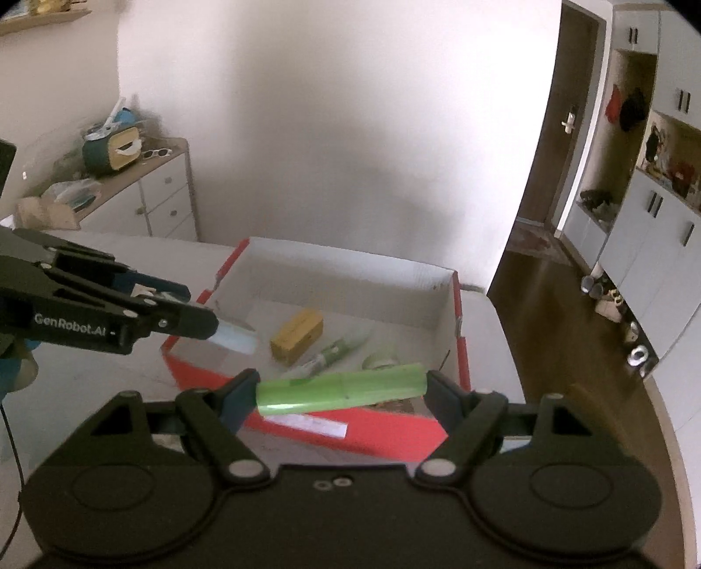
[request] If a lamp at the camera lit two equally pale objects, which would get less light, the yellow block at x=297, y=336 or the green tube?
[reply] The yellow block.
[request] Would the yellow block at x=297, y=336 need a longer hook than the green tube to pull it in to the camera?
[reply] Yes.
